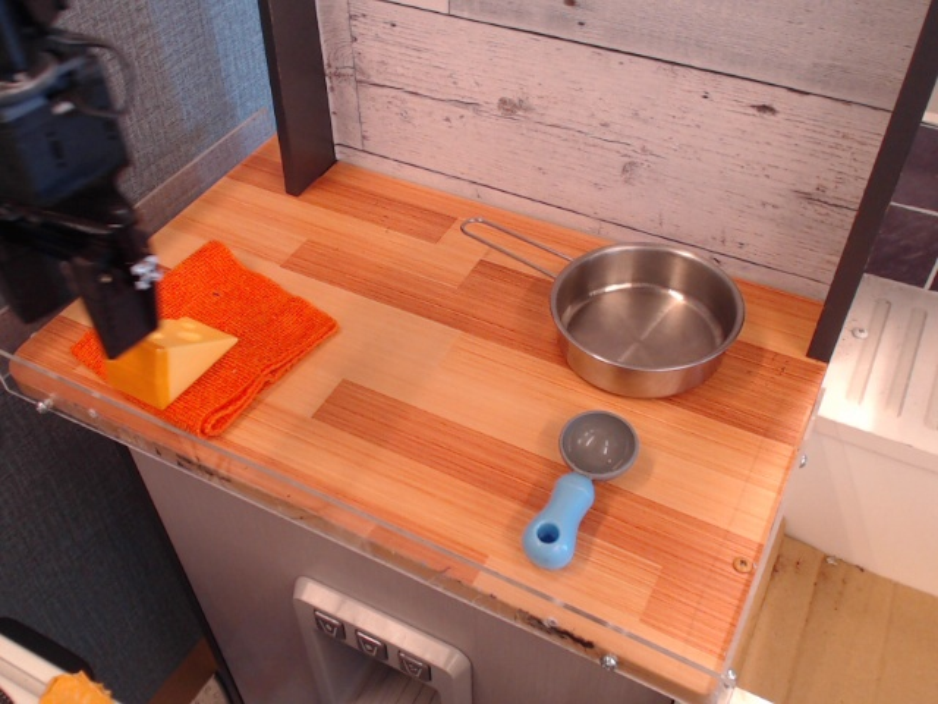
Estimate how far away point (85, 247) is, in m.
0.334
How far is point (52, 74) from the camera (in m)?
0.313
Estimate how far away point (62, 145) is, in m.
0.324
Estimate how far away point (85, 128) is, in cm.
33.1
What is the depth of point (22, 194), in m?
0.320
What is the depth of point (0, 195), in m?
0.329
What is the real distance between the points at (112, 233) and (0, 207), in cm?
4.4
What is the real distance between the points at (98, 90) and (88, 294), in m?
0.076
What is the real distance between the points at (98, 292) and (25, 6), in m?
0.098
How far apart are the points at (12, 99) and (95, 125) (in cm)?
3.8
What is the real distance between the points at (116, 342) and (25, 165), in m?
0.072
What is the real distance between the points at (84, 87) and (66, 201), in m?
0.042
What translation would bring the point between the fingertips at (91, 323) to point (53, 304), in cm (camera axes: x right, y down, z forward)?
-2.2, -0.9, 1.3
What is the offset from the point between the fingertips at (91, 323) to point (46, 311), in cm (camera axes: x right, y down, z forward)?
-2.4, -0.5, 1.1
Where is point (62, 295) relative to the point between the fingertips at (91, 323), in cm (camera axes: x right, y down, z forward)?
-1.9, -1.3, 1.5
